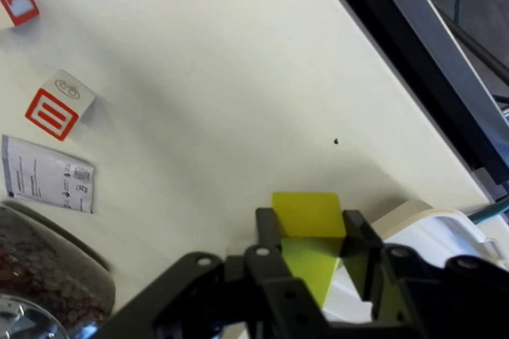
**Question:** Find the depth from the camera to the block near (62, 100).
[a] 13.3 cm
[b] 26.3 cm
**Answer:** b

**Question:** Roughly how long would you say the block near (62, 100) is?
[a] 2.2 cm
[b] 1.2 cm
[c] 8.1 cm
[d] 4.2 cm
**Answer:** d

